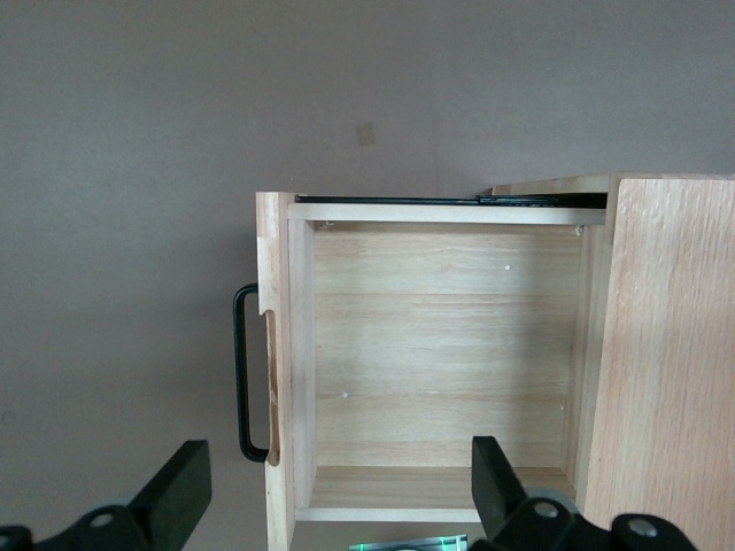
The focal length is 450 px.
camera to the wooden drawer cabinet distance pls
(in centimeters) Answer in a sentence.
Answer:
It's 33.2 cm away.
